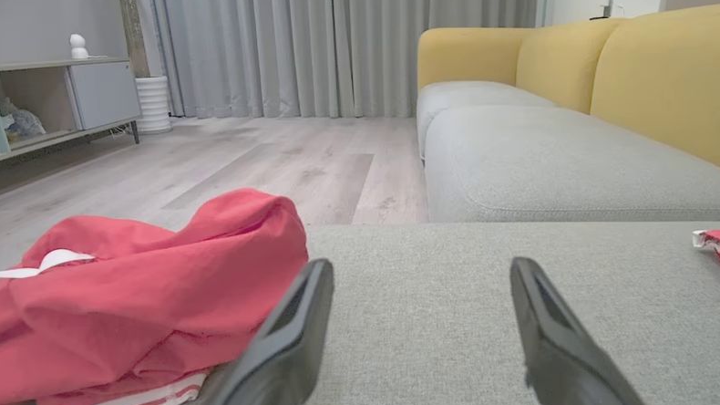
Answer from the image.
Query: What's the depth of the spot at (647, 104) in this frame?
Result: 1.18 meters
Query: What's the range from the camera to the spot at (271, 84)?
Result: 3.84 meters
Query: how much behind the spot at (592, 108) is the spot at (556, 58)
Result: 0.40 meters
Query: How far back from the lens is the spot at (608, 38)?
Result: 1.50 meters
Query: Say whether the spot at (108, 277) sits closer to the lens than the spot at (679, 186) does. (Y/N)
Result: Y
